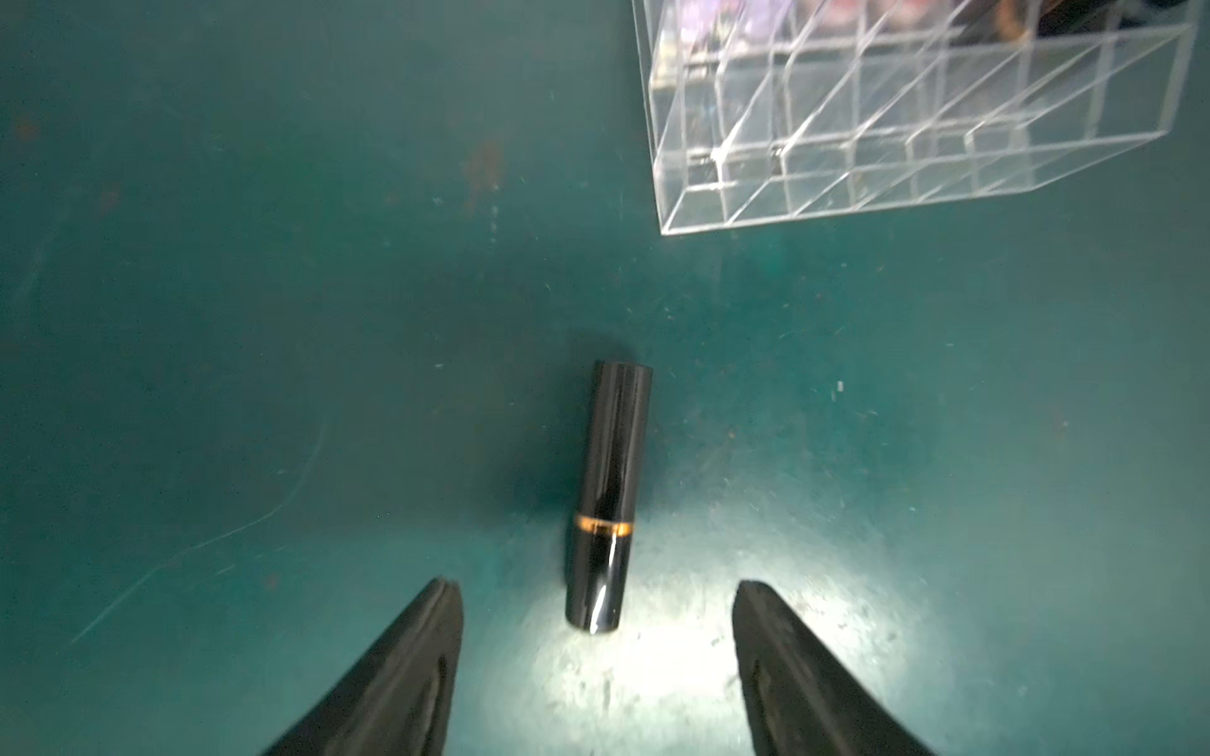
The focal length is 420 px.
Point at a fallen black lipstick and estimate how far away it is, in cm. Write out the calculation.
Location: (605, 484)
Endpoints: (580, 494), (635, 501)
Size in pixels = sqrt((635 - 580)^2 + (501 - 494)^2) = 55 px
Actual size: about 1.7 cm
Distance = focal length * actual size / size in pixels = 420 * 1.7 / 55 = 13.0 cm
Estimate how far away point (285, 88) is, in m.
0.145
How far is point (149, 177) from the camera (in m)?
0.143
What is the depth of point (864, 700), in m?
0.061
